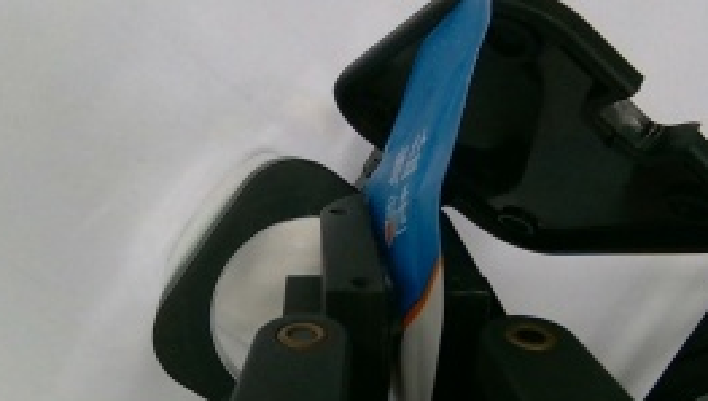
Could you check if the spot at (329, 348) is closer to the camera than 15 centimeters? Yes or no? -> yes
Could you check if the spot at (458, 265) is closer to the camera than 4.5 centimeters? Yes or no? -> no
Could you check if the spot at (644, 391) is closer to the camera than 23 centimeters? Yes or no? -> no
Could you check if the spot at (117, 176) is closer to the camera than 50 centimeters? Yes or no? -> yes
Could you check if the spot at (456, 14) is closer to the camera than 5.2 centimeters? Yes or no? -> no
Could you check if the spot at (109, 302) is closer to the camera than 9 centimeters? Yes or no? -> no
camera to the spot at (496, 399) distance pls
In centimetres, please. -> 7.0
